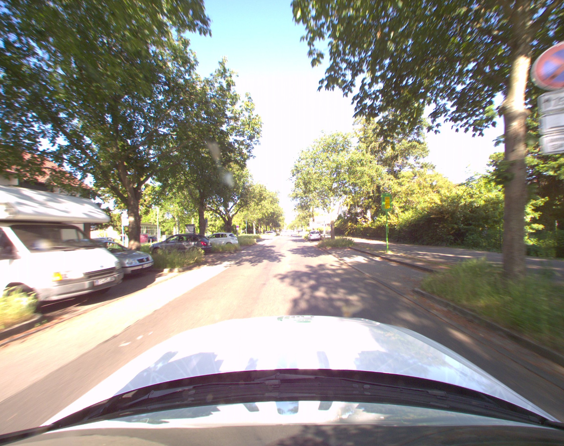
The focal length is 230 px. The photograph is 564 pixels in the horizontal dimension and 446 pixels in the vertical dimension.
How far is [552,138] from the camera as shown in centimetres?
281

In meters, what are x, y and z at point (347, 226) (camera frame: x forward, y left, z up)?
(36.82, -10.74, -0.57)

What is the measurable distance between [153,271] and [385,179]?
2153 cm

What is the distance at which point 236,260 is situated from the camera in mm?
13009

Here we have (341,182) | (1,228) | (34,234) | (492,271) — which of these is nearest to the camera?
(492,271)

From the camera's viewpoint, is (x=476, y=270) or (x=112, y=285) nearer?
(x=476, y=270)

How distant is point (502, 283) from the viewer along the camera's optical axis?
374cm

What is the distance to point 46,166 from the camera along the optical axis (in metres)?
11.4

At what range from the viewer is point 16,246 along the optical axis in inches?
224

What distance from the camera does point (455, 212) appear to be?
13.3 meters

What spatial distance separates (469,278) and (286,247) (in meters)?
16.5

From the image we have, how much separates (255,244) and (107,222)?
21.8 metres

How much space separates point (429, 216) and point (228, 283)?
44.6ft

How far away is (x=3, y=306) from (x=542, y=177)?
2505 cm

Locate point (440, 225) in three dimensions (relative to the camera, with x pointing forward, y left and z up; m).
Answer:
(14.14, -10.05, -0.13)

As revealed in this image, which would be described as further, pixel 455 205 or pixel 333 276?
pixel 455 205

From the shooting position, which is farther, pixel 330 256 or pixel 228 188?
pixel 228 188

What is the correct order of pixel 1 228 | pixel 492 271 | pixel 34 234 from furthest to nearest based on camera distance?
pixel 34 234
pixel 1 228
pixel 492 271

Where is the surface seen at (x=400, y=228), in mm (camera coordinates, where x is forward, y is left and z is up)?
(18602, -9848, -427)

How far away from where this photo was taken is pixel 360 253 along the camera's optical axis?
13.8 metres

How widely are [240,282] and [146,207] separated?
8.14 m

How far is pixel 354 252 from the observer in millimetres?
14705

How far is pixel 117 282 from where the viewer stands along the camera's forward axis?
19.9ft
